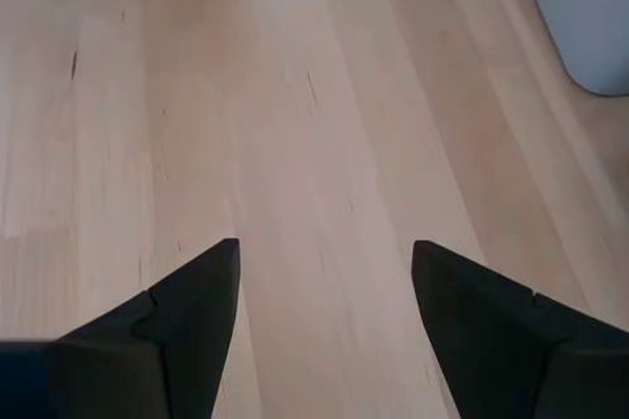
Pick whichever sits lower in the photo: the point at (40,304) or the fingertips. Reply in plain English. In the photo, the point at (40,304) appears lower than the fingertips.
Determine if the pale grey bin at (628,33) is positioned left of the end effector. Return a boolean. False
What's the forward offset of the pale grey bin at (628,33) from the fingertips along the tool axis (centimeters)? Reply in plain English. Along where the gripper points, the separation between its tips and the pale grey bin at (628,33) is 15.8 centimeters.
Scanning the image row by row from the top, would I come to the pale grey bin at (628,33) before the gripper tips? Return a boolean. True.
